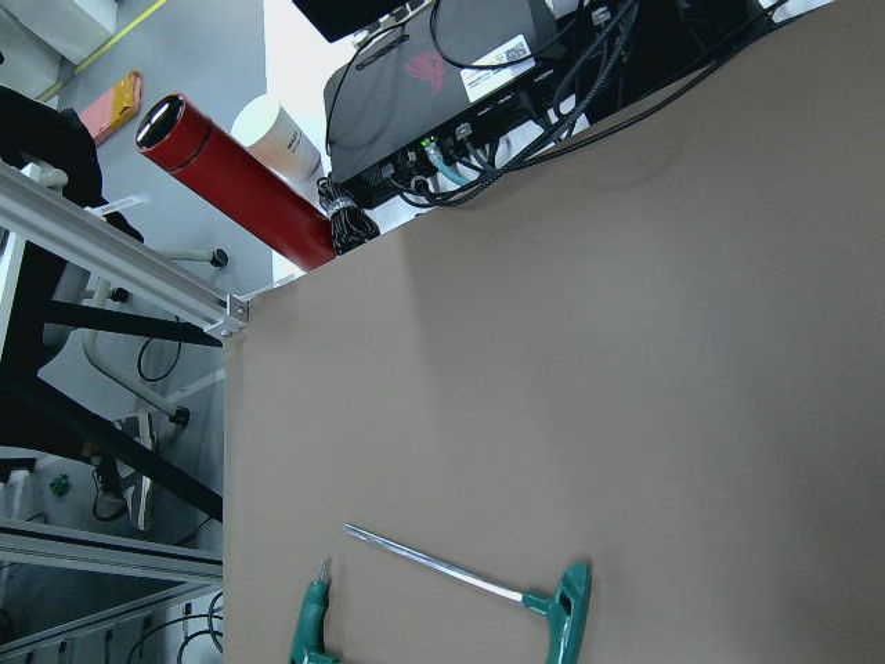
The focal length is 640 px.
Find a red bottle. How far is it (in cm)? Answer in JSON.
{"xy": [235, 180], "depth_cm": 61.5}
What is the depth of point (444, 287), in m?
0.537
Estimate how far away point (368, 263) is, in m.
0.592
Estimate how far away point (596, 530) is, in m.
0.398
